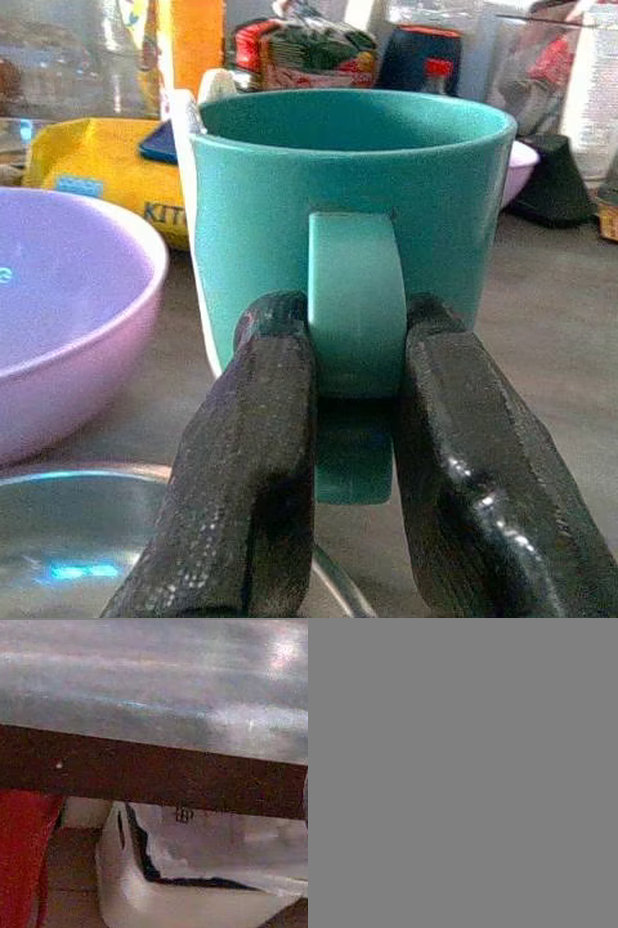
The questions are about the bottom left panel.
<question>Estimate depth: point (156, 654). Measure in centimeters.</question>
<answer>Approximately 18.1 centimeters.</answer>
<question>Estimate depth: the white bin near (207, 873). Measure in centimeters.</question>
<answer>Approximately 74.9 centimeters.</answer>
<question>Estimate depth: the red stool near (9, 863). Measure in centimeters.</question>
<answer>Approximately 44.4 centimeters.</answer>
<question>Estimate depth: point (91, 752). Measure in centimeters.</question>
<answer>Approximately 16.8 centimeters.</answer>
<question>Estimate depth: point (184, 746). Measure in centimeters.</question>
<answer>Approximately 17.5 centimeters.</answer>
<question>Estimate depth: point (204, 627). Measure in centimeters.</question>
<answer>Approximately 20.8 centimeters.</answer>
